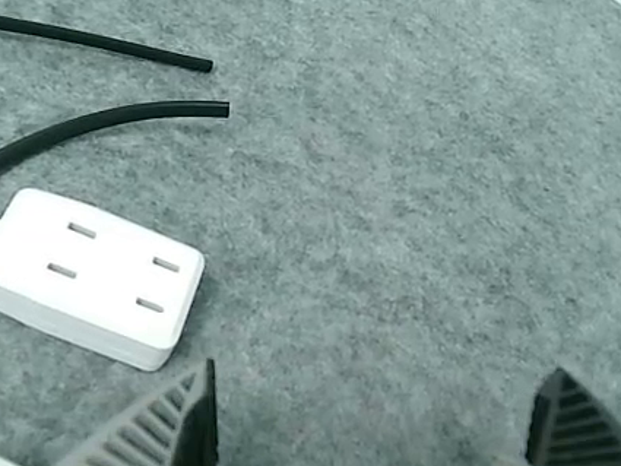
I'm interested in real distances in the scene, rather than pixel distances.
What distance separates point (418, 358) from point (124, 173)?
105 millimetres

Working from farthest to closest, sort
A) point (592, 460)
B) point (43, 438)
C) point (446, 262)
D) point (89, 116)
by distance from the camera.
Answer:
point (446, 262)
point (89, 116)
point (43, 438)
point (592, 460)

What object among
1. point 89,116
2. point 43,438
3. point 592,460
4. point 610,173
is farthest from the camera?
point 610,173

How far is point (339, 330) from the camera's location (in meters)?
0.20

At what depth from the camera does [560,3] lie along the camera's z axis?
359 millimetres

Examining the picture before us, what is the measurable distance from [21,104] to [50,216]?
2.19 inches

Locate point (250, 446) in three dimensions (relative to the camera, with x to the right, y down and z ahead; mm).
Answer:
(-15, 55, 167)

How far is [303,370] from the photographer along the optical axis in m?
0.18

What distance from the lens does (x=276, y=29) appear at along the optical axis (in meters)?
0.26

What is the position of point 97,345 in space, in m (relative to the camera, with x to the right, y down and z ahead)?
(-0.053, 0.028, 0.160)

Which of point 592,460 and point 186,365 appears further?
point 186,365

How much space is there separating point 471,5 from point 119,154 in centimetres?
19.8

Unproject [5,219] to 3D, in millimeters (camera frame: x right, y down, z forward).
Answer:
(-73, -3, 155)

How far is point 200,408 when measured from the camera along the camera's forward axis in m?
0.11

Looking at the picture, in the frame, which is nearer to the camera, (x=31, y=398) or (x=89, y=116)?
(x=31, y=398)

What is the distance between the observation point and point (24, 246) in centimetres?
15.2

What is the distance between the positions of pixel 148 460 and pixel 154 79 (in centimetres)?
15.6

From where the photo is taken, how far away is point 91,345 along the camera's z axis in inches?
6.33

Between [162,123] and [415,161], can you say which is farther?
[415,161]

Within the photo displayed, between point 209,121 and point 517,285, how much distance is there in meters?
0.12

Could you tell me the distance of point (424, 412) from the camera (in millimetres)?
191

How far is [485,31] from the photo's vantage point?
12.36 inches
